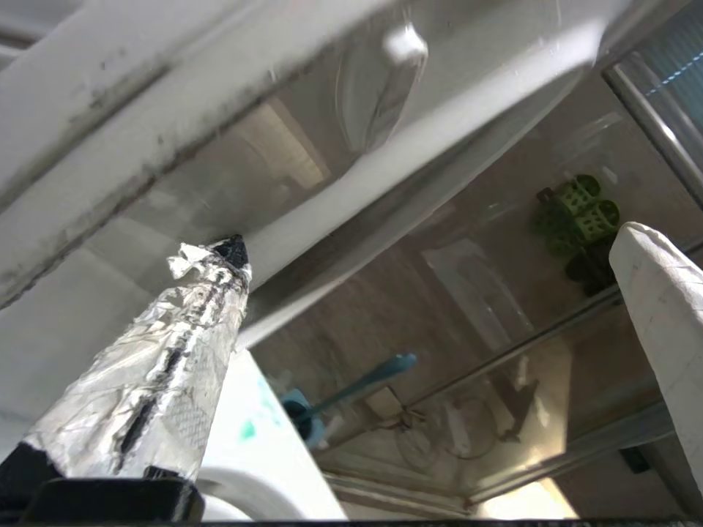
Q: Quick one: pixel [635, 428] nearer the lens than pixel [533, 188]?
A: yes
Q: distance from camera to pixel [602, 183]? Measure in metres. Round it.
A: 1.5
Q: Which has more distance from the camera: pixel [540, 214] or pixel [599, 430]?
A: pixel [540, 214]
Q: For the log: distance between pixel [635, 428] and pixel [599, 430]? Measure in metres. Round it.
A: 0.1
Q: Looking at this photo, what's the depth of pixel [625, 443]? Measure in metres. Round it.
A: 1.2
